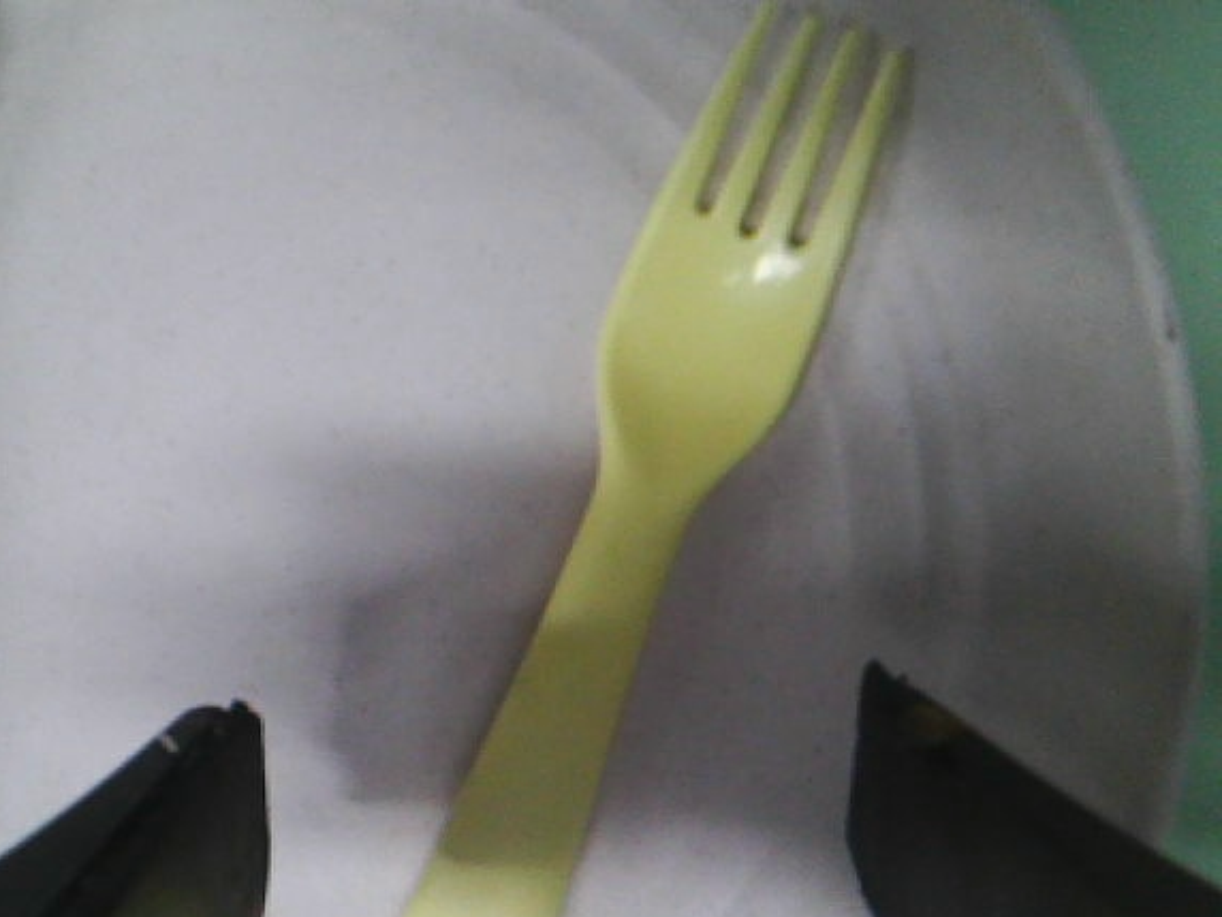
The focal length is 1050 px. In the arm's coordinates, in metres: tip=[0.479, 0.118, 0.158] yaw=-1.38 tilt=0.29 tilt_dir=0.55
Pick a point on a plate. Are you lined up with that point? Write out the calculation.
Plate: pixel (246, 426)
Where the gripper would land: (576, 709)
Offset right in the image ~ -0.045 m
Offset up in the image ~ 0.039 m
Image right, in the arm's axes = (cos(yaw), sin(yaw)) = (cos(-1.38), sin(-1.38)) = (0.190, -0.982)
Image up, in the arm's axes = (-sin(yaw), cos(yaw)) = (0.982, 0.190)
Move = offset right * image right + offset up * image up = -0.045 * (0.190, -0.982) + 0.039 * (0.982, 0.190) = (0.030, 0.052) m
Goal = tip + move = (0.479, 0.118) + (0.030, 0.052) = (0.509, 0.170) m
Distance to move = sqrt(0.030**2 + 0.052**2) = 0.060 m
Lined up (within 0.02 m)? 0.060 >= 0.02, so no
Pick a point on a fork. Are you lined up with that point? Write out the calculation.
Fork: pixel (731, 276)
Where the gripper would land: (576, 709)
Offset right in the image ~ 0.021 m
Offset up in the image ~ 0.056 m
Image right, in the arm's axes = (cos(yaw), sin(yaw)) = (cos(-1.38), sin(-1.38)) = (0.190, -0.982)
Image up, in the arm's axes = (-sin(yaw), cos(yaw)) = (0.982, 0.190)
Move = offset right * image right + offset up * image up = 0.021 * (0.190, -0.982) + 0.056 * (0.982, 0.190) = (0.059, -0.010) m
Goal = tip + move = (0.479, 0.118) + (0.059, -0.010) = (0.538, 0.108) m
Distance to move = sqrt(0.059**2 + (-0.010)**2) = 0.060 m
Lined up (within 0.02 m)? 0.060 >= 0.02, so no
